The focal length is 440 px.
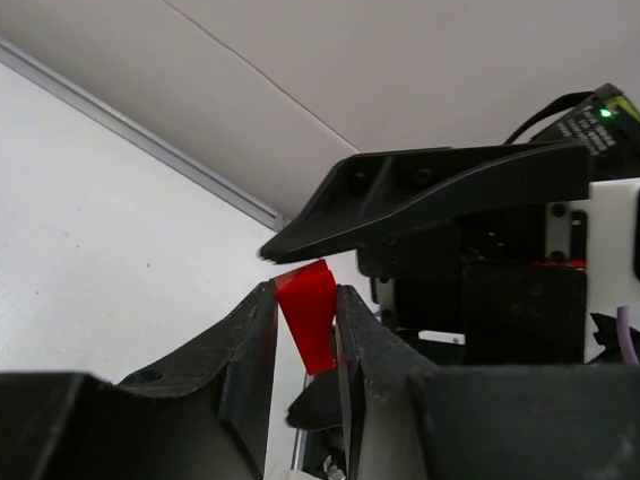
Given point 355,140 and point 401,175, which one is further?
point 355,140

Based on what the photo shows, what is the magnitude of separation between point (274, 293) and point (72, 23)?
607 millimetres

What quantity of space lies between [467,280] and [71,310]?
14.64 inches

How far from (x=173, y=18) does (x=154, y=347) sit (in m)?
0.405

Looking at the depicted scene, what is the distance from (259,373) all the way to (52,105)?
56.6 centimetres

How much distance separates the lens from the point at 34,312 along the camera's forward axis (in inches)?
15.40

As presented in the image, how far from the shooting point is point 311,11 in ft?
1.769

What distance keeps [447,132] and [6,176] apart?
53.8cm

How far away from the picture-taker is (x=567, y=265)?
17.7 centimetres

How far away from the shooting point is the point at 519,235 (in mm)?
186

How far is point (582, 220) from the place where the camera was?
0.174 meters

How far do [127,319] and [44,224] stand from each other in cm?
12.8

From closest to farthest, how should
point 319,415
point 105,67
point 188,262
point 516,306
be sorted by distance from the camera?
point 319,415 → point 516,306 → point 188,262 → point 105,67

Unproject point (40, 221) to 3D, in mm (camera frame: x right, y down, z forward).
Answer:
(-281, -18, 442)

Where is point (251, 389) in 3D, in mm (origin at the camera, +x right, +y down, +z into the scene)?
(-15, 33, 97)

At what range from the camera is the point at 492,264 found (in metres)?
0.188

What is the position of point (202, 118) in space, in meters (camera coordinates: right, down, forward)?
(-0.169, -0.176, 0.639)

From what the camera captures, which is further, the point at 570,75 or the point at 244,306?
the point at 570,75

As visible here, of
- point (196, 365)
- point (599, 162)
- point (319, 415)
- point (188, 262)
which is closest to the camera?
point (196, 365)

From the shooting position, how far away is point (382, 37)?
0.552 meters

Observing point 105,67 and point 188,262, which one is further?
point 105,67

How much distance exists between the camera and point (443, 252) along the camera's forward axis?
199 mm

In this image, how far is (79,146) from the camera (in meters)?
0.528
